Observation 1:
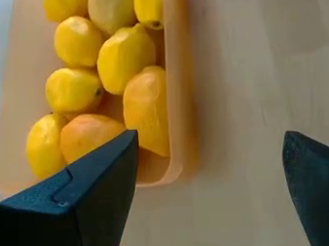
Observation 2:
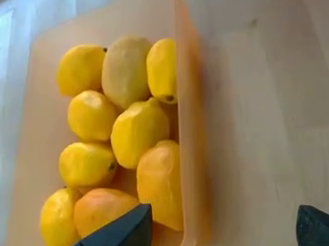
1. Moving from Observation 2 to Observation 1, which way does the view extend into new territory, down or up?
down
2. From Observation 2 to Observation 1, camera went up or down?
down
